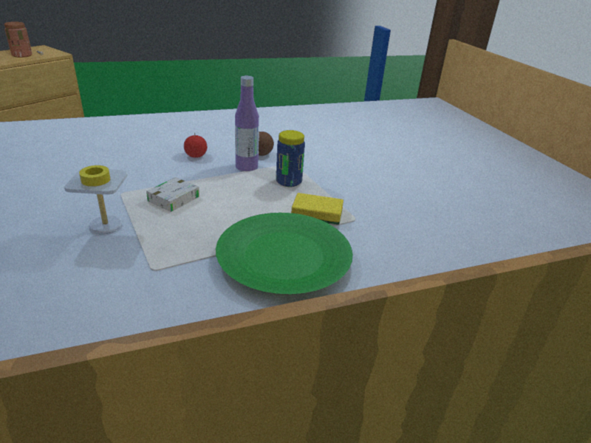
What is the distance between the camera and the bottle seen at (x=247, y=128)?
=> approximately 111.1 cm
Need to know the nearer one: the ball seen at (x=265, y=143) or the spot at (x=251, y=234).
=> the spot at (x=251, y=234)
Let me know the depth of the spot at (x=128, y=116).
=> approximately 145.9 cm
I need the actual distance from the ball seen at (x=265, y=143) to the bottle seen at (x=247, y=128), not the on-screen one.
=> approximately 11.9 cm
